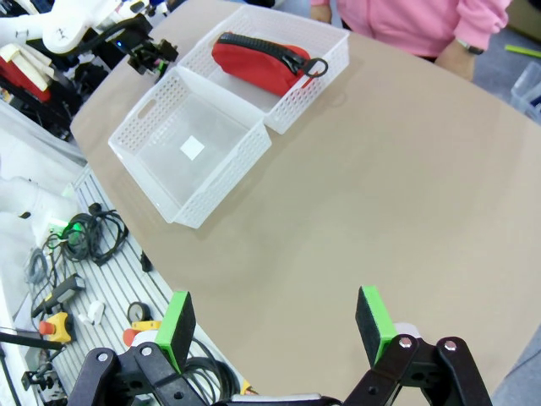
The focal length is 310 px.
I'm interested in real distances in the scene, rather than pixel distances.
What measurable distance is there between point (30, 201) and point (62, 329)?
37.4 centimetres

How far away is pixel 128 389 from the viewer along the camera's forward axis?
0.090 meters

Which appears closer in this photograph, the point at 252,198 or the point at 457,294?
the point at 457,294

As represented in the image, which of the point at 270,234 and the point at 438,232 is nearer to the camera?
the point at 438,232

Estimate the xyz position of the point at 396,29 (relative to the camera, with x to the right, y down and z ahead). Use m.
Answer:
(0.270, -0.384, 0.540)

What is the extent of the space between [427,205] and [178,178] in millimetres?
426

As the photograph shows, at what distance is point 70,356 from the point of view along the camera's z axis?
0.679m

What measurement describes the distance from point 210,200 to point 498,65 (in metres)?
1.857

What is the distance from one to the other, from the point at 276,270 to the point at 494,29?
1.999ft

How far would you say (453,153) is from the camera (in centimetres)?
39.5

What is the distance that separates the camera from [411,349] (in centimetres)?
8.7

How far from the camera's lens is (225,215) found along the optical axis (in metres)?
0.492

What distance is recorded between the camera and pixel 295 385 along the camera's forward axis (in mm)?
365

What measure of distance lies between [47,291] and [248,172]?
824 mm

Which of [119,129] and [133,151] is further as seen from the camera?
[133,151]

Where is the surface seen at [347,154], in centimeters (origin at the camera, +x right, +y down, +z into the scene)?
(11.7, -8.3, 45.5)

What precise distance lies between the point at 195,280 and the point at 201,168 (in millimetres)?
199

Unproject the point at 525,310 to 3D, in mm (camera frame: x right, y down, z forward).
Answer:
(336, 135, 287)

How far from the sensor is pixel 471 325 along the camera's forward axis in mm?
313

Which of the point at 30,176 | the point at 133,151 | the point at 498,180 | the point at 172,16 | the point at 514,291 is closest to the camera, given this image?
the point at 514,291

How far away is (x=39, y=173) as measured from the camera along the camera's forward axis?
1.537 metres

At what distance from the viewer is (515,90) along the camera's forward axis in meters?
1.109

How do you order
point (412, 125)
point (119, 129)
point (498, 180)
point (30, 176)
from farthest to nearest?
point (30, 176), point (119, 129), point (412, 125), point (498, 180)
